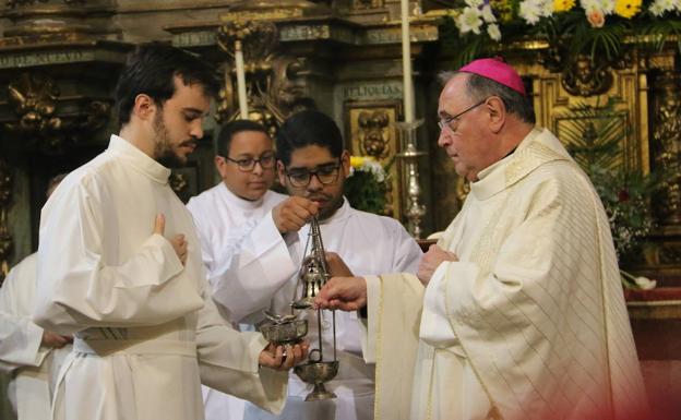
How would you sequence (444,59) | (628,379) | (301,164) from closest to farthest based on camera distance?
(628,379)
(301,164)
(444,59)

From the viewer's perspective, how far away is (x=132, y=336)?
181 inches

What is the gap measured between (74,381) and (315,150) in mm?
1425

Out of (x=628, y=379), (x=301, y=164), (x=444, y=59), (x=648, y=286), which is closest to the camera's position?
(x=628, y=379)

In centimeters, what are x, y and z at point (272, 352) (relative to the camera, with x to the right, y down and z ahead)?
(-25, 52, 500)

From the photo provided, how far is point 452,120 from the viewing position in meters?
4.77

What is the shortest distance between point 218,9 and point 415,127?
2178 mm

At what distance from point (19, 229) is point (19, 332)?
1.32m

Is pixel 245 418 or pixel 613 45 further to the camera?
pixel 613 45

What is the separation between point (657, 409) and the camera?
7.46ft

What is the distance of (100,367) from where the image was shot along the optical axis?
4.54 metres

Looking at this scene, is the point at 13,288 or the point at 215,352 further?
the point at 13,288

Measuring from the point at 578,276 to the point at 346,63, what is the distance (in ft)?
10.8

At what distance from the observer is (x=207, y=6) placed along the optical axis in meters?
7.88

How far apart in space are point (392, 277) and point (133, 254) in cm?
100

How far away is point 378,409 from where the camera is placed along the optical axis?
16.5 feet

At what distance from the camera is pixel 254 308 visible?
17.7 feet

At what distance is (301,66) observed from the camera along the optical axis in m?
7.15

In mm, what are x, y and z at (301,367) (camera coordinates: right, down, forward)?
(-139, 564, 4965)

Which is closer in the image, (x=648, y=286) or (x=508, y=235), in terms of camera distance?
(x=508, y=235)

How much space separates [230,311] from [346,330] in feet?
1.53

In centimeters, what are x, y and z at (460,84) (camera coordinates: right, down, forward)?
(42, -44, 482)

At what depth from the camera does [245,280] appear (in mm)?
5359
